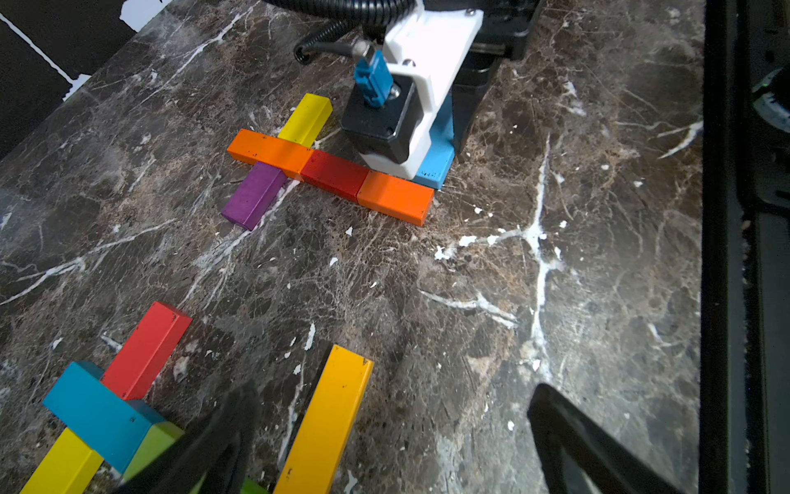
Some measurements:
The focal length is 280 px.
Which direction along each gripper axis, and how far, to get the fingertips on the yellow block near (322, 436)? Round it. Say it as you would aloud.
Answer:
four centimetres left, nine centimetres down, four centimetres forward
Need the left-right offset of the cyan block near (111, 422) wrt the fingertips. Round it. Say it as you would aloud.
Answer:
nineteen centimetres left
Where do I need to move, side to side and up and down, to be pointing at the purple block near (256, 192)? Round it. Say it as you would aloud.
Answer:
twelve centimetres left, one centimetre up
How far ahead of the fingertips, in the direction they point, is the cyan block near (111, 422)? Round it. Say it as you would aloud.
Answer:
five centimetres
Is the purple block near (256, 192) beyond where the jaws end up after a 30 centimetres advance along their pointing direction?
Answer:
nope
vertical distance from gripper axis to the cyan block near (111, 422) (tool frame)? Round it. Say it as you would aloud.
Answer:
ten centimetres down
